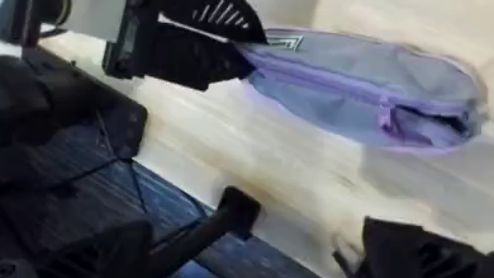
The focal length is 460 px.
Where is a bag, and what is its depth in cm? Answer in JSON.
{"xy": [381, 93], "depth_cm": 32.4}
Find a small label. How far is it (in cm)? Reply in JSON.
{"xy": [289, 42], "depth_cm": 38.0}
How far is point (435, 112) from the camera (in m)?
0.32
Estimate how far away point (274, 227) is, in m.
0.52
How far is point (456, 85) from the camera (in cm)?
33.7
